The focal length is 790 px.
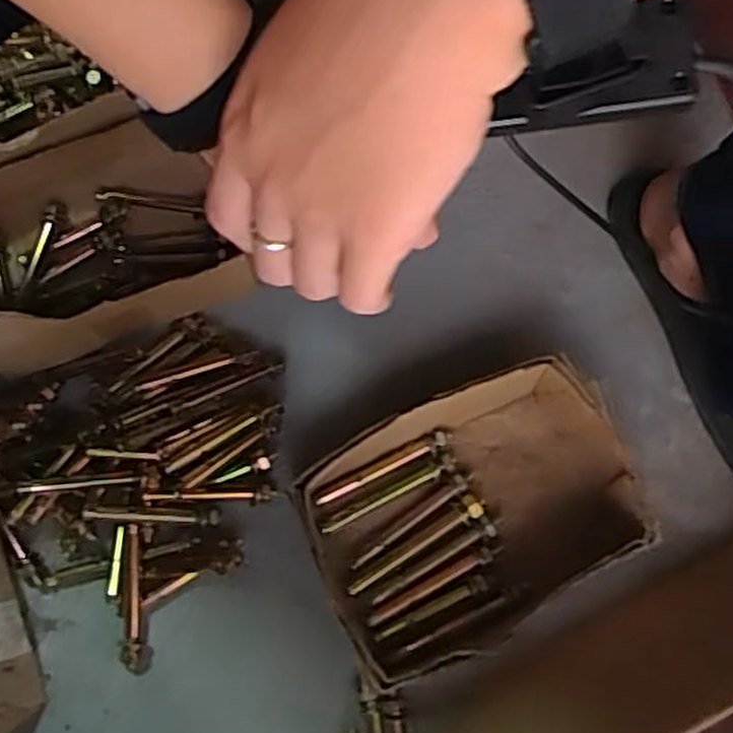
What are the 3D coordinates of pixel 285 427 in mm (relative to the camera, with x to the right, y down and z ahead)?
(-63, 48, 620)

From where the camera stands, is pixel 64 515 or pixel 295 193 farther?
pixel 64 515

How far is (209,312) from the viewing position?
643 mm

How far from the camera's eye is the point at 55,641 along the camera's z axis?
0.582 m

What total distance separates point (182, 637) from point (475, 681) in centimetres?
21.5

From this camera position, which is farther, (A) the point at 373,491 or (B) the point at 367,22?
(A) the point at 373,491

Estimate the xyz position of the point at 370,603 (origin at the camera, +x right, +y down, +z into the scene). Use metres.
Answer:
(0.003, 0.171, 0.577)

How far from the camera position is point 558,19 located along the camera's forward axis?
0.580ft

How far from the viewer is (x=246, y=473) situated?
1.975 ft

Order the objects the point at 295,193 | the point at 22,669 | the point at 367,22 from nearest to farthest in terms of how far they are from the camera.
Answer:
the point at 367,22, the point at 295,193, the point at 22,669

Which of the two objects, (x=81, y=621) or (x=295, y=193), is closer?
(x=295, y=193)

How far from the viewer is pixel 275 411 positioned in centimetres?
60.9

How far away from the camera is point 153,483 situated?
0.579m

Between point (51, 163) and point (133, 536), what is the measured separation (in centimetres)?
29.6

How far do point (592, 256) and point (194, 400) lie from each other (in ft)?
1.174

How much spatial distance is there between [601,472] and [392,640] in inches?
7.60

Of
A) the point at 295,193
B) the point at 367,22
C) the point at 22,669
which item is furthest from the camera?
the point at 22,669

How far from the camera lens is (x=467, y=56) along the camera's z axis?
0.196m

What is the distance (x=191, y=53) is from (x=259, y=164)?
0.062m

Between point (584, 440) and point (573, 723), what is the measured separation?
197mm

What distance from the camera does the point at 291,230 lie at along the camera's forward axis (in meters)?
0.267

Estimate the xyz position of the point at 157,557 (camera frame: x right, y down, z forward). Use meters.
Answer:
(-0.154, 0.141, 0.588)

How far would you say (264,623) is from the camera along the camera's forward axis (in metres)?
0.592
